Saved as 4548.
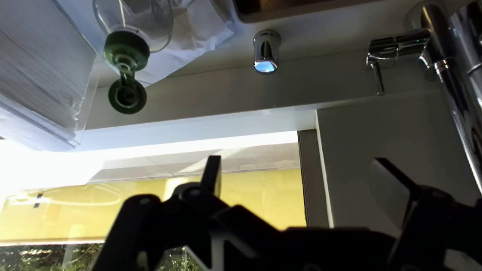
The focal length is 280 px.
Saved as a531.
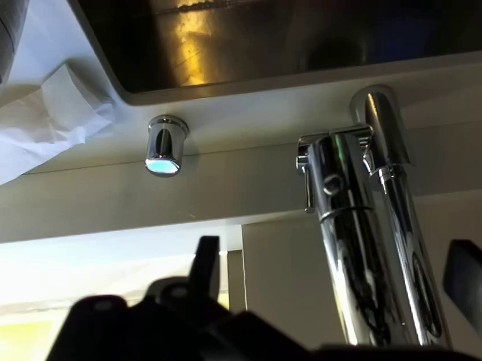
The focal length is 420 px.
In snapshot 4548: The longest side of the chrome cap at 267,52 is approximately 2.8 inches.
